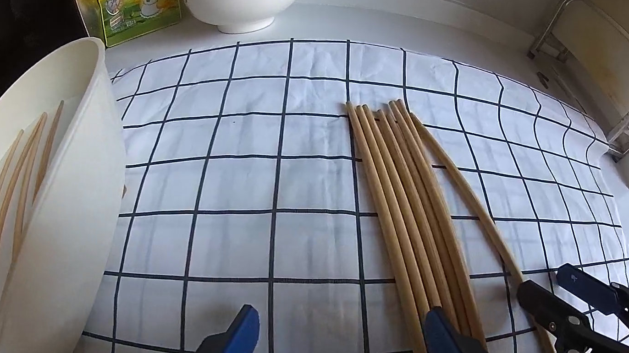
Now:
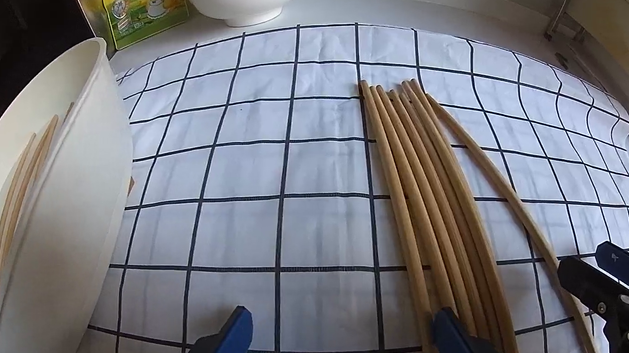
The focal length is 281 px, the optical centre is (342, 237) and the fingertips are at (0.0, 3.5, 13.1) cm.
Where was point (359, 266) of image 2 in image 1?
[346, 278]
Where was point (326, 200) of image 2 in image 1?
[316, 216]
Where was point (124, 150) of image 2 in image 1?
[120, 157]
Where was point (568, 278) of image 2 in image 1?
[526, 299]
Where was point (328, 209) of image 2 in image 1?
[317, 225]
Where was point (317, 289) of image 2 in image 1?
[307, 299]
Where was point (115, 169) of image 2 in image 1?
[112, 176]
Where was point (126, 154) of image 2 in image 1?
[121, 159]
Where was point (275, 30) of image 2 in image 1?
[269, 42]
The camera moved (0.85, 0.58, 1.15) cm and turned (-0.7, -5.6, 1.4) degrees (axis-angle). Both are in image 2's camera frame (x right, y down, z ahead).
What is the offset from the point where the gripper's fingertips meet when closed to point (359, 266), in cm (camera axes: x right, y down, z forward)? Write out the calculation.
In image 1: (346, 278)
Lens distortion: small
Without the rotation = (346, 278) rotated by (0.7, 5.6, -1.4) degrees = (375, 274)
Disparity in x = 375 - 359 = 16 px
Pixels from centre = 375 - 342 = 33 px
Depth = (focal length · move right - pixels from centre · move ahead) / disparity = (281 · 0.85 - 33 · 1.15) / 16 = (238.85 - 37.95) / 16 = 200.9 / 16 = 12.6 cm
Right of the camera = (x - centre x) · depth / focal length = (359 - 342) · 12.6 / 281 = 0.8 cm
Down from the camera = (y - centre y) · depth / focal length = (266 - 237) · 12.6 / 281 = 1.3 cm
Offset = (right, down, depth) - fingertips = (0.8, 1.3, 12.6) - (0.0, 3.5, 13.1) = (0.8, -2.2, -0.5) cm
Would the fingertips close on that exact spot? no
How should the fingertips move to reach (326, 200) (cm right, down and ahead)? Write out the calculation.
In image 1: (316, 216)
Lens distortion: small
Without the rotation = (316, 216) rotated by (0.7, 5.6, -1.4) degrees = (343, 213)
Disparity in x = 343 - 326 = 17 px
Pixels from centre = 343 - 342 = 1 px
Depth = (focal length · move right - pixels from centre · move ahead) / disparity = (281 · 0.85 - 1 · 1.15) / 17 = (238.85 - 1.15) / 17 = 237.7 / 17 = 14.0 cm
Right of the camera = (x - centre x) · depth / focal length = (326 - 342) · 14.0 / 281 = -0.8 cm
Down from the camera = (y - centre y) · depth / focal length = (200 - 237) · 14.0 / 281 = -1.8 cm
Offset = (right, down, depth) - fingertips = (-0.8, -1.8, 14.0) - (0.0, 3.5, 13.1) = (-0.8, -5.3, 0.9) cm
Would the fingertips close on that exact spot? no
